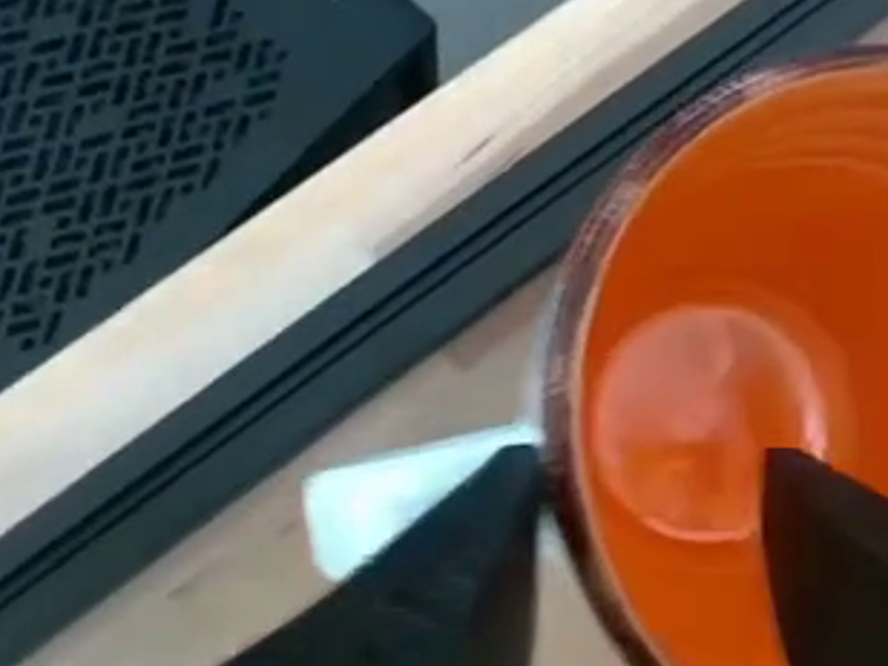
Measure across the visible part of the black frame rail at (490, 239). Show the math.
True span ~ 2.1 cm
Edges: (464, 202), (521, 281)
Span in pixels = sqrt((521 - 464)**2 + (281 - 202)**2) = 97 px
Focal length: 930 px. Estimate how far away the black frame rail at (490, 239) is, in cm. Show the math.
Distance = focal length * true span / span in pixels = 930 * 2.1 / 97 = 20.1 cm
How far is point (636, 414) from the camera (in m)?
0.141
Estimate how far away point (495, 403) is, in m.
0.204
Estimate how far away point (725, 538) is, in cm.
14.2
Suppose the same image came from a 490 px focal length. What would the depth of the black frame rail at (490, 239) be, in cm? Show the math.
Distance = focal length * true span / span in pixels = 490 * 2.1 / 97 = 10.6 cm
